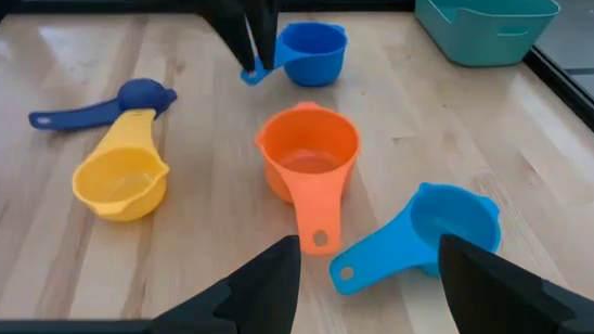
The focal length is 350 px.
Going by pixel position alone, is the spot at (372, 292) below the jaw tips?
yes

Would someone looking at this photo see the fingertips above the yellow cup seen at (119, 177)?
no

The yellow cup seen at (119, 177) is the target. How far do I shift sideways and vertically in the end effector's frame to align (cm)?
19.6 left; 4.0 down

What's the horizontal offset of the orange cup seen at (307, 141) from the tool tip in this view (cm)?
3.7 left

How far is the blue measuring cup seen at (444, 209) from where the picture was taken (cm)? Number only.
29.7

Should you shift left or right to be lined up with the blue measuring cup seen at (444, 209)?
right

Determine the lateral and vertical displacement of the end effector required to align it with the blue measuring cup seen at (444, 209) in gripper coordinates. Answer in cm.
8.3 right; 6.5 down

